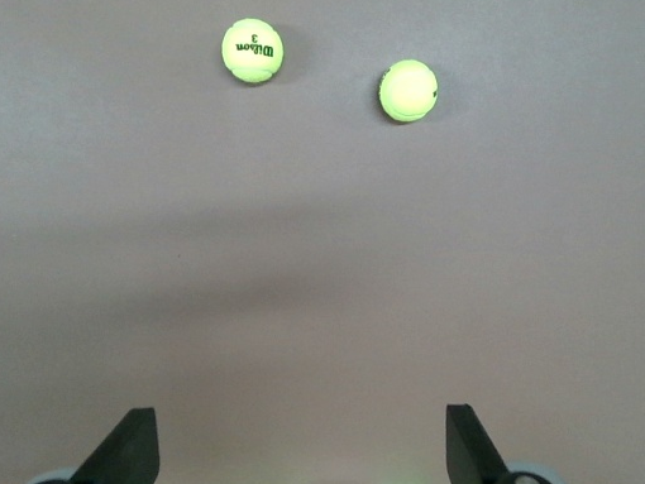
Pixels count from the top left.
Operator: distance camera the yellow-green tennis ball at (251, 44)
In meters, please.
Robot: About 0.528 m
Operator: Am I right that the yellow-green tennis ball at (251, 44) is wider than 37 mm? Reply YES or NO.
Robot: YES
